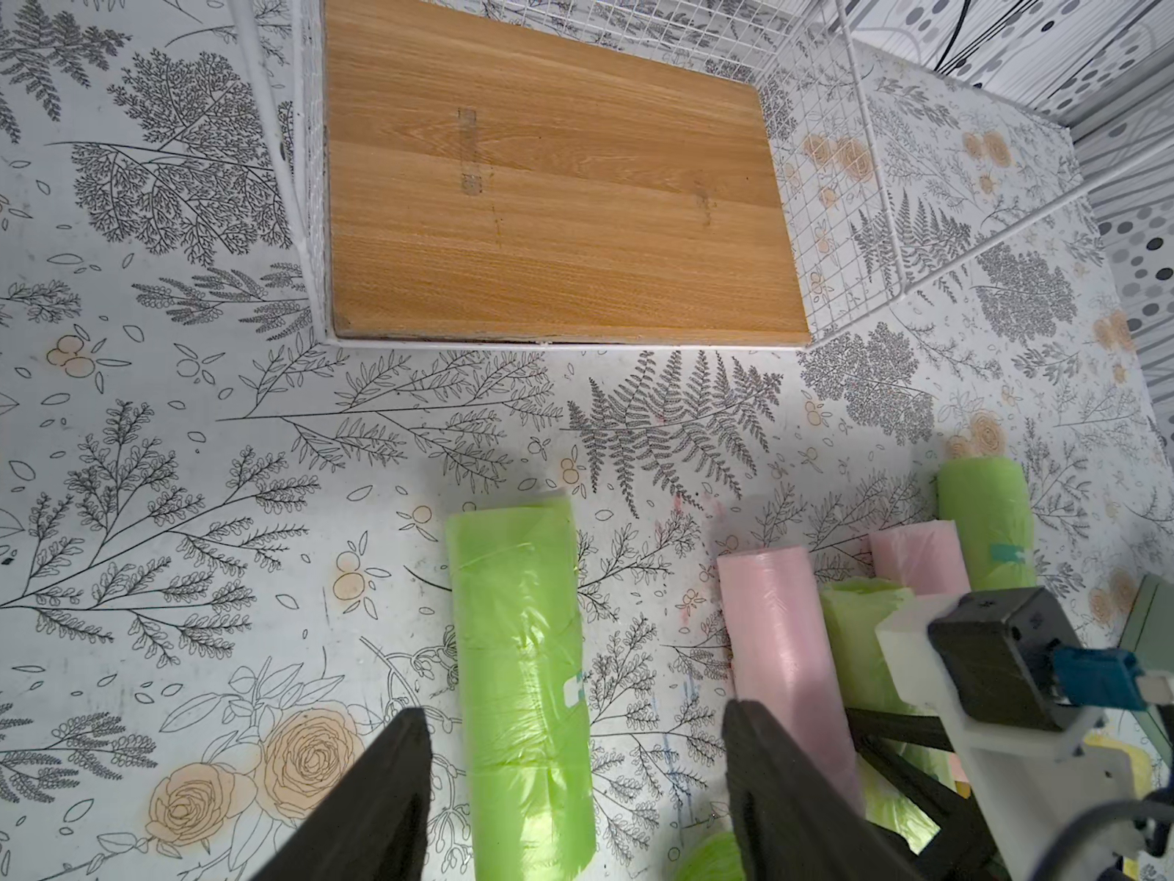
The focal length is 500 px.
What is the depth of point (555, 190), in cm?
28.7
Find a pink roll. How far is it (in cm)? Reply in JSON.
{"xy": [919, 558], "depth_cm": 29.4}
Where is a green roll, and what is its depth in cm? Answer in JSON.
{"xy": [513, 548], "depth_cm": 20.2}
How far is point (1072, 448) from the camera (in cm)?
43.5
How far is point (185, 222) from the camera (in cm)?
22.8
